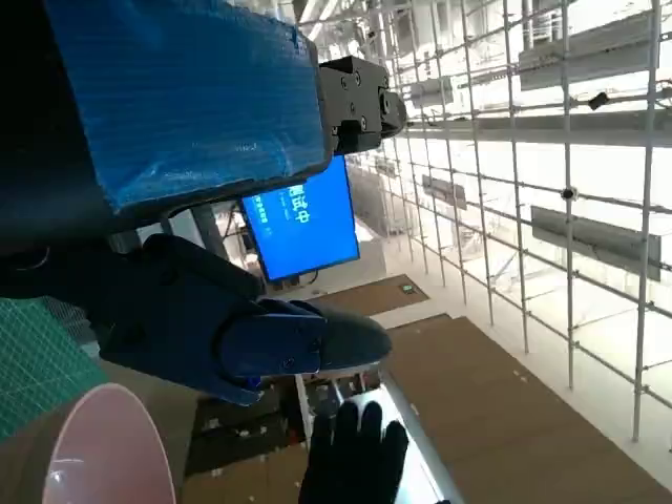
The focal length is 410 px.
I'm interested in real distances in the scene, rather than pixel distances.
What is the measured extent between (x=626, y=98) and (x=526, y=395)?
190.8 centimetres

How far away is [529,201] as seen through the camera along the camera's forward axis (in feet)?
10.979

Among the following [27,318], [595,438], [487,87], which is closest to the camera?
[27,318]

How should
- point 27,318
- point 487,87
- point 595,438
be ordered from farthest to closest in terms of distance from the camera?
point 487,87 > point 595,438 > point 27,318

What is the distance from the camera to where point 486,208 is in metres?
3.940

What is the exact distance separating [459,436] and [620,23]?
8.171ft

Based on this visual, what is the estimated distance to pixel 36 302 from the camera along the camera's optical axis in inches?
15.80

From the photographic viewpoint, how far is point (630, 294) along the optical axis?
2635mm

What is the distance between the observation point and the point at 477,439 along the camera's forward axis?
8.135 ft

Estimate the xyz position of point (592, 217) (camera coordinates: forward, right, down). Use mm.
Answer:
(2713, 1715, -245)

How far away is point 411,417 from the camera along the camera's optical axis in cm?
286.2

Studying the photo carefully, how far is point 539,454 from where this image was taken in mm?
2276

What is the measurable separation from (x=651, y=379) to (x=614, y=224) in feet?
3.325

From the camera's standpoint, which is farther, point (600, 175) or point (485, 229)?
point (485, 229)

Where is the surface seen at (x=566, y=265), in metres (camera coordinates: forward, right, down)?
(3.178, 1.801, 0.081)

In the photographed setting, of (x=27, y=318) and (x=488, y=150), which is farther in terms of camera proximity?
(x=488, y=150)

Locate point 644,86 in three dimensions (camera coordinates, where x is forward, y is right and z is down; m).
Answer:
(2.193, 1.664, -0.904)

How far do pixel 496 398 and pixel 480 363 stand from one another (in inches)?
16.91

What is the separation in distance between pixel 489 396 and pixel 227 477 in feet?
5.920

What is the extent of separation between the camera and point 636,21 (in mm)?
2059

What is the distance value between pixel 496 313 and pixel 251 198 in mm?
3429

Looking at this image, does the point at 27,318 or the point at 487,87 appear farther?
the point at 487,87

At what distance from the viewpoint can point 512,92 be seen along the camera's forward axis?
3146mm
